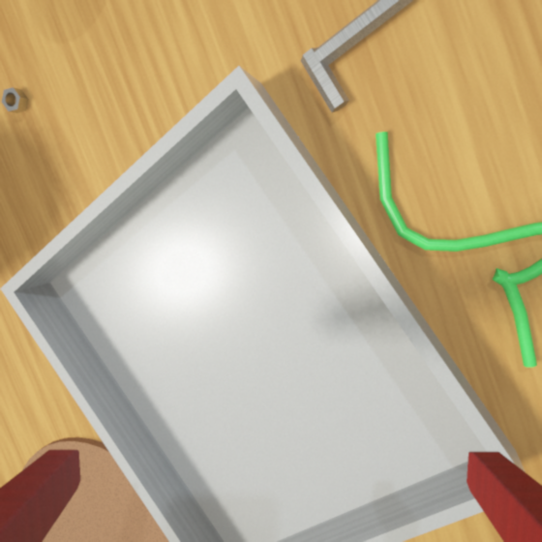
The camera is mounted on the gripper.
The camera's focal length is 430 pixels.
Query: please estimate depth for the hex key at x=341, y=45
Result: 150 millimeters, roughly.
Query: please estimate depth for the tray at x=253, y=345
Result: 184 millimeters, roughly.
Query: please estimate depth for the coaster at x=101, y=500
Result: 224 millimeters, roughly.
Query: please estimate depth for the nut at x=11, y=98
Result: 199 millimeters, roughly.
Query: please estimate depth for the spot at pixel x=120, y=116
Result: 187 millimeters, roughly.
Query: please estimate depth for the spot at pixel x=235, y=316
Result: 184 millimeters, roughly.
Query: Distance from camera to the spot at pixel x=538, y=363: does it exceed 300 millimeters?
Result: No.
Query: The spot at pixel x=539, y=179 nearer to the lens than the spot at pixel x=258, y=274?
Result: Yes.
